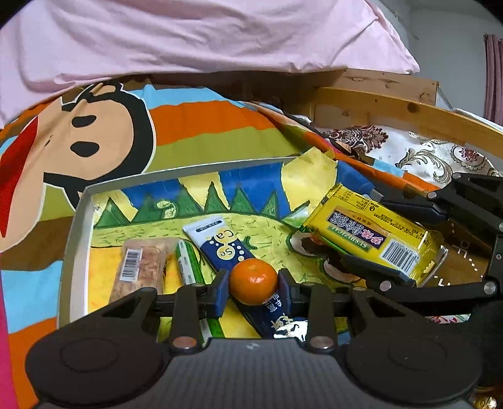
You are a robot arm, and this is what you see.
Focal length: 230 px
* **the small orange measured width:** 0.030 m.
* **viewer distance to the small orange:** 0.137 m.
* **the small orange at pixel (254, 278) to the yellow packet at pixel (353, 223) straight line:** 0.087 m.
